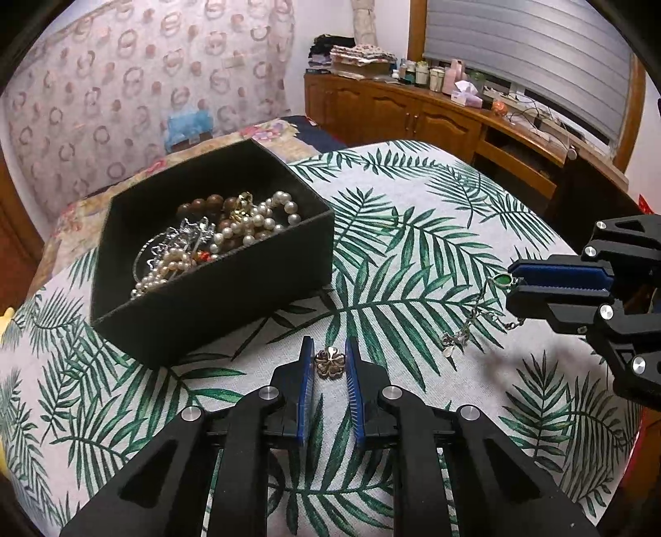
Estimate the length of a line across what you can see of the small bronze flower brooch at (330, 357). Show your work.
Actual size ≈ 1.7 cm
Opposite edges: (330, 346), (330, 379)
Apparent size = 379 - 346 = 33 px
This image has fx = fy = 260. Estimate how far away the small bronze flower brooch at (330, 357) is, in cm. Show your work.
Depth = focal length · actual size / apparent size = 260 · 1.7 / 33 = 13.4 cm
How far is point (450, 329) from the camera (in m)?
0.142
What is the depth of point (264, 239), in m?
0.103
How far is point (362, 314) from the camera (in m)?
0.148
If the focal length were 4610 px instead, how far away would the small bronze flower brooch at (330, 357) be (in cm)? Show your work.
Depth = focal length · actual size / apparent size = 4610 · 1.7 / 33 = 237.5 cm
